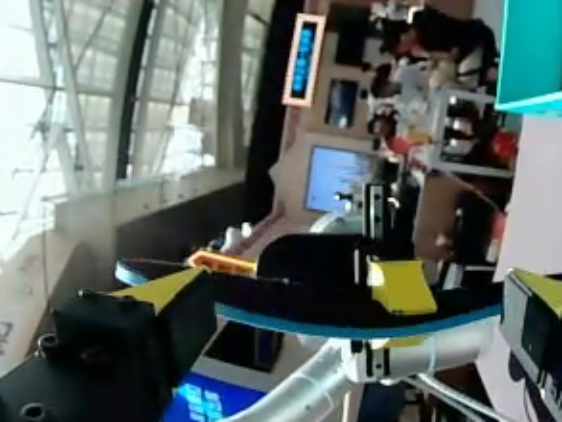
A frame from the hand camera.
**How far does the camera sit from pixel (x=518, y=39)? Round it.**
The depth is 60 cm.

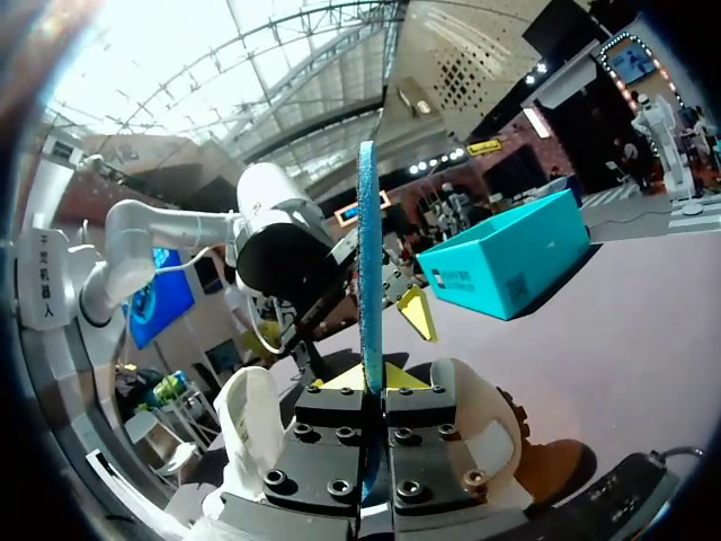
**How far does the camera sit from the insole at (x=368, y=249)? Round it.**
The depth is 7 cm.

